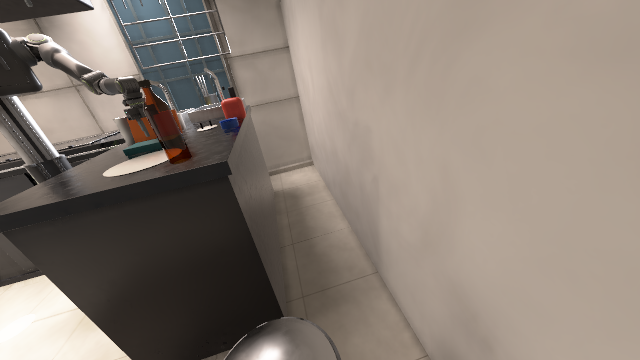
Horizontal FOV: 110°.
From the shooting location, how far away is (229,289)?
36.78 inches

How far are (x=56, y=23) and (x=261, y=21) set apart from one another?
1711 millimetres

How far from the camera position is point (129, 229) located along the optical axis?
0.74m

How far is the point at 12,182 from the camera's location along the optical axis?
5.117 ft

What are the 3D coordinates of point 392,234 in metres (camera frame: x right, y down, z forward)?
(0.308, 0.231, 0.963)

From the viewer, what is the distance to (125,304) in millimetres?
849

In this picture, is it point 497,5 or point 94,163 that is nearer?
point 497,5

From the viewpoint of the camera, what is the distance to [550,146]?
317mm

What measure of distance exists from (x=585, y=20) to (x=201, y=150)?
0.98 m

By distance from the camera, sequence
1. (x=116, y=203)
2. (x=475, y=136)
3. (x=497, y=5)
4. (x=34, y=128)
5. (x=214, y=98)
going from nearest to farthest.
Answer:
(x=497, y=5) < (x=475, y=136) < (x=116, y=203) < (x=34, y=128) < (x=214, y=98)

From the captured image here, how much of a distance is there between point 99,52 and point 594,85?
313.0 centimetres

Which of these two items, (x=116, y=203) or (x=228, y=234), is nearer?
(x=116, y=203)

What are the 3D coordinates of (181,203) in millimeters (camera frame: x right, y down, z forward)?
(-454, 77, 744)

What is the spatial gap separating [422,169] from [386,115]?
227 mm

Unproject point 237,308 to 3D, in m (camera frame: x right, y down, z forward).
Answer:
(-0.359, 0.559, 0.987)

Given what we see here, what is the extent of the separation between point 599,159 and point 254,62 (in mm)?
2636

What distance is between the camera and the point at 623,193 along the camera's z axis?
25.9 cm

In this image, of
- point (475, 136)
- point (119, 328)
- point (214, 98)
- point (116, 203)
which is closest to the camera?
point (475, 136)

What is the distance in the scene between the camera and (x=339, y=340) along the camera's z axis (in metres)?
1.03

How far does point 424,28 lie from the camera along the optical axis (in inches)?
19.18

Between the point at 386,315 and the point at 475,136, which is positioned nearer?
the point at 475,136

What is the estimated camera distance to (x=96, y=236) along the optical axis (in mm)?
724

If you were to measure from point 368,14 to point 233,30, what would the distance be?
6.798 feet
